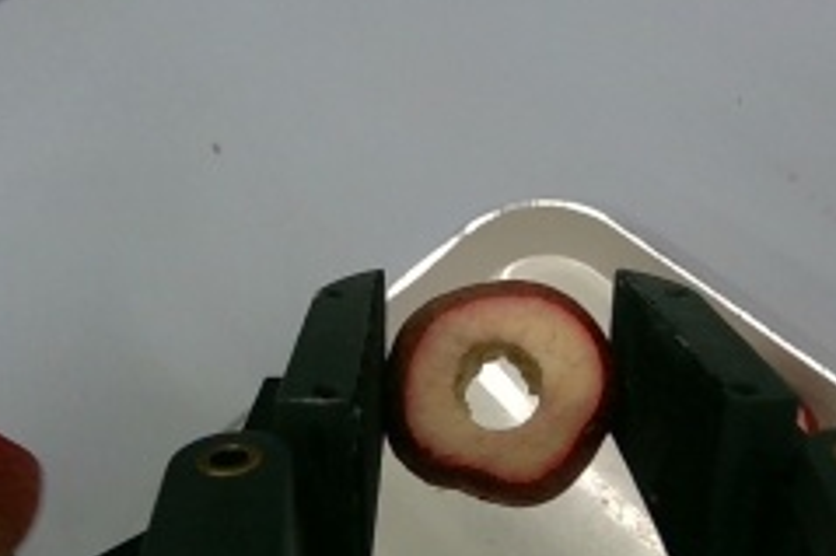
width (the fruit at (x=512, y=319)): 23 millimeters
the fruit at (x=512, y=319) camera range: 80 millimeters
